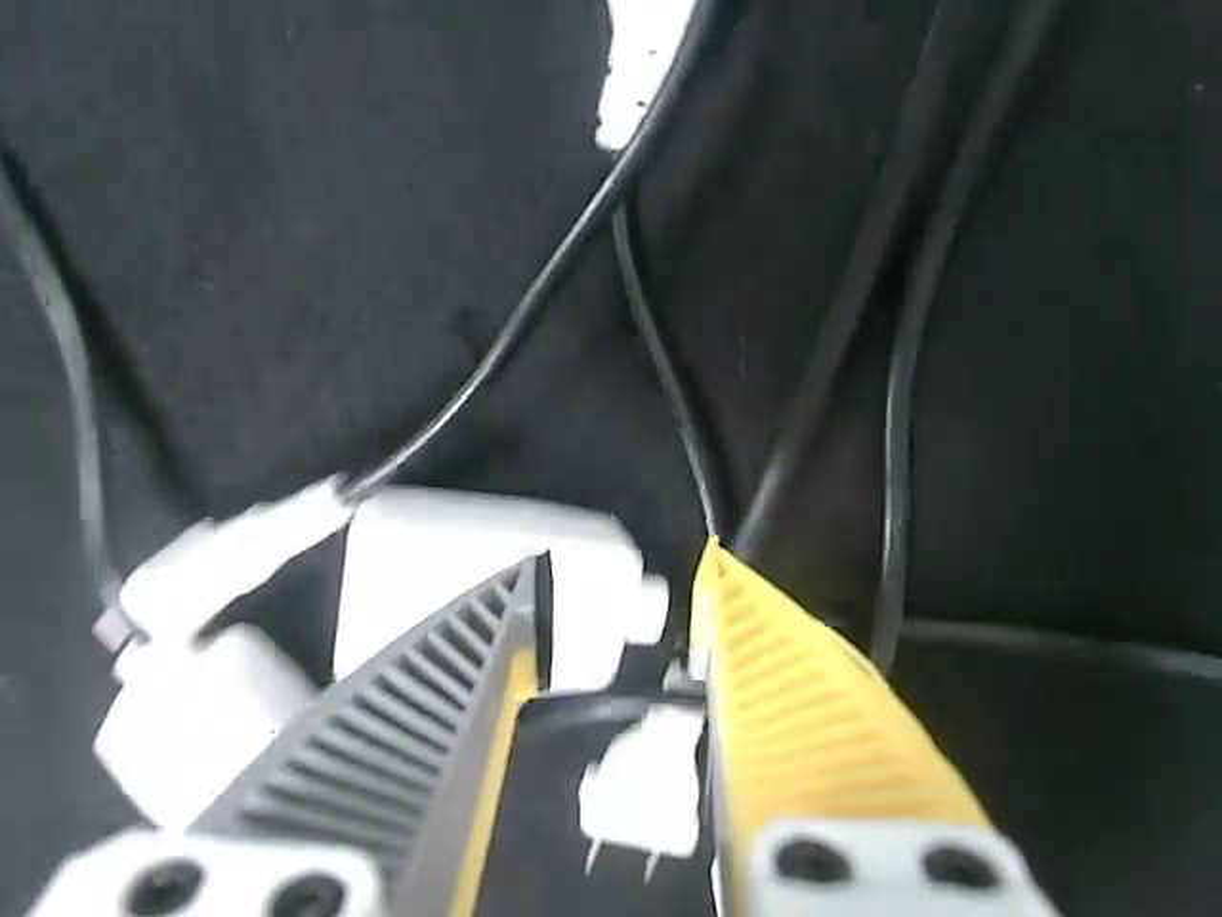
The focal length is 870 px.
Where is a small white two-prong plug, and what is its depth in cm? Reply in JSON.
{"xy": [640, 799], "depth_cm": 16.7}
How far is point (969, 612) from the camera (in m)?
0.17
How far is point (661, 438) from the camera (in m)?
0.16
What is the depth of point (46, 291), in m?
0.15
